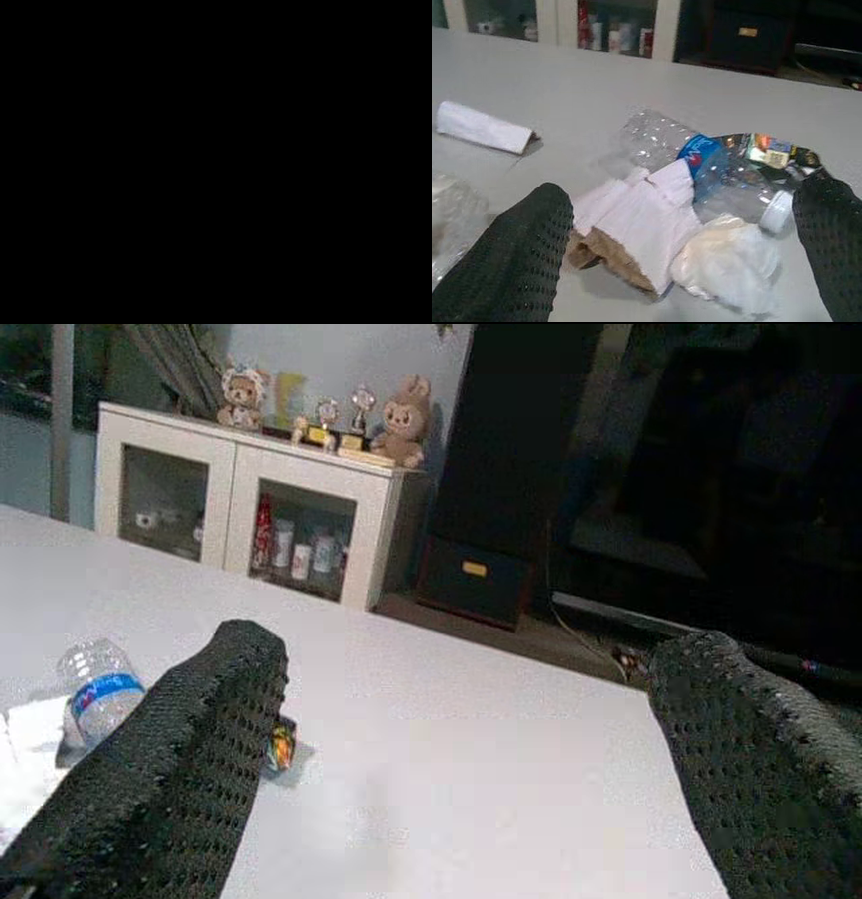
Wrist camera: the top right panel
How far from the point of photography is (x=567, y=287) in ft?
0.66

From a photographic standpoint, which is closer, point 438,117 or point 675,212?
point 675,212

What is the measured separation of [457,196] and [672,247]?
0.428ft

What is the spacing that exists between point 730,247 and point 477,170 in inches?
8.68

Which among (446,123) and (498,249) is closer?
(498,249)

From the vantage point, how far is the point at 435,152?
31.2 centimetres

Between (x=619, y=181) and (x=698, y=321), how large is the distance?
0.12 meters

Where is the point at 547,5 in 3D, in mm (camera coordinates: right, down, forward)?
(-292, -455, 1028)

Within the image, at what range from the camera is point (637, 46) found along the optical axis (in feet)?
3.81

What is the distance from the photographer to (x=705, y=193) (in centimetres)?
26.5

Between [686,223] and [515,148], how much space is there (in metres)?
0.17

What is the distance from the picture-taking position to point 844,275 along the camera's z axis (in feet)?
0.24

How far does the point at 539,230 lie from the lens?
7.7cm

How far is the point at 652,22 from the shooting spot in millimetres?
1100

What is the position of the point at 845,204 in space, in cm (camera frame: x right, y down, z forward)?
(4.6, 1.0, 7.8)

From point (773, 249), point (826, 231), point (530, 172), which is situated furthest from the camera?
point (530, 172)

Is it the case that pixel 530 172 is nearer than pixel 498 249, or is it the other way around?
pixel 498 249

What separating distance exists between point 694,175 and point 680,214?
35mm

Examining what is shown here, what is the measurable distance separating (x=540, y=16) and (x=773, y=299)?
1068 millimetres

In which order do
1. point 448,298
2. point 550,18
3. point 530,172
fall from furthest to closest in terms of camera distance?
point 550,18
point 530,172
point 448,298

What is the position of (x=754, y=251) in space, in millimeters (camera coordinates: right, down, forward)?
(63, 53, 199)

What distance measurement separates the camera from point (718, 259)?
0.640ft

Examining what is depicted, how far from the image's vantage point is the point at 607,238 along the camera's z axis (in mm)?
207
